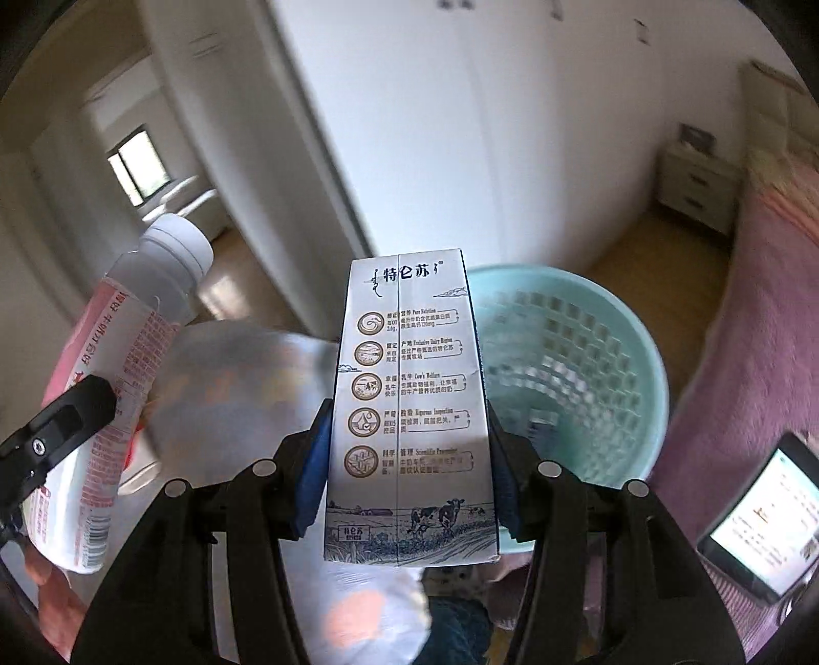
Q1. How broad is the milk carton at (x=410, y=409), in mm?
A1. Somewhere near 54 mm.

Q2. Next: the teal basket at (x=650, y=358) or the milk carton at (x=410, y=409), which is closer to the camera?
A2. The milk carton is nearer.

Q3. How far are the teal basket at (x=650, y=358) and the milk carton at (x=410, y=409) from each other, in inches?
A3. About 8.6 in, straight-line.

